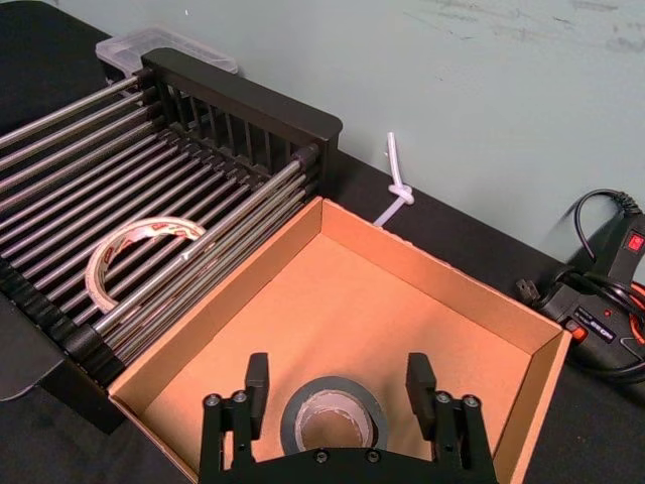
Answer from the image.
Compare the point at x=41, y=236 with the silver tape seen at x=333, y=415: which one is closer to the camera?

The silver tape seen at x=333, y=415

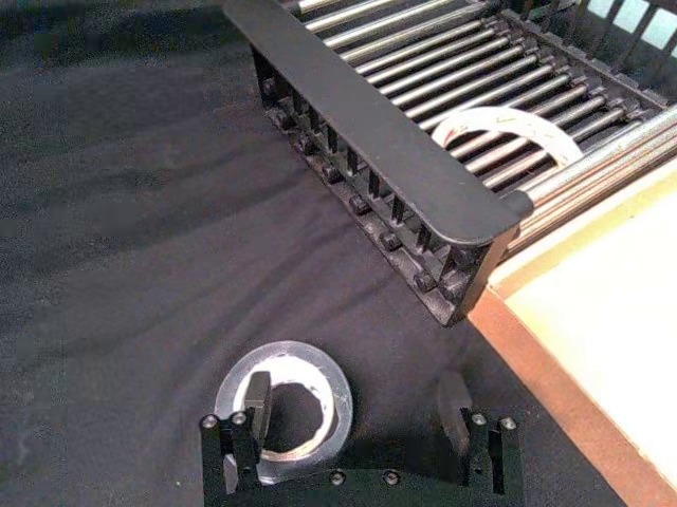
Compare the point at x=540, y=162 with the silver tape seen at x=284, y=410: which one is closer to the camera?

The silver tape seen at x=284, y=410

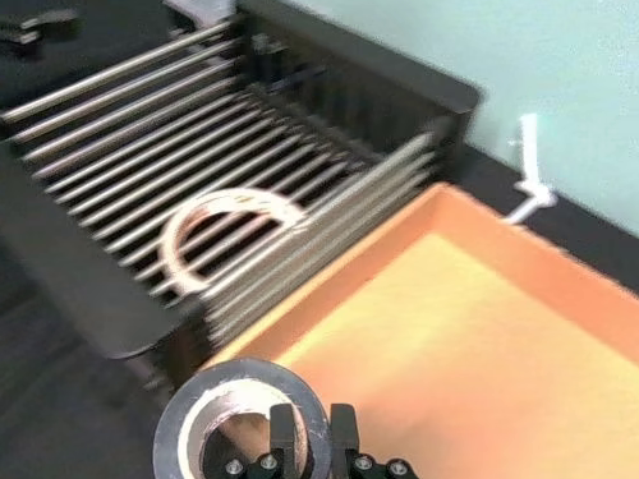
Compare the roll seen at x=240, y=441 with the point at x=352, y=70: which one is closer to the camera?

The roll seen at x=240, y=441

